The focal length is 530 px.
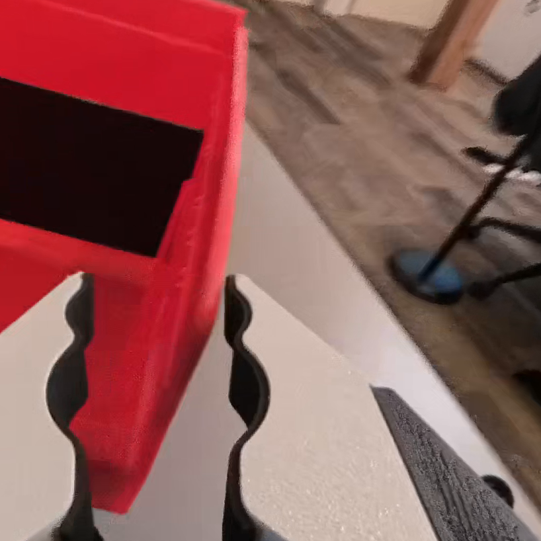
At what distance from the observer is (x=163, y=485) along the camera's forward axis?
0.194m

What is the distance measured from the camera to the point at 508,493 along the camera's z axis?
0.840 feet

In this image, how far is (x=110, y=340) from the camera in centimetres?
23.1

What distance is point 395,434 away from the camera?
3.46 inches

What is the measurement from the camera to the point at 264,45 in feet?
10.830

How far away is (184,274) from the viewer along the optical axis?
0.156 m
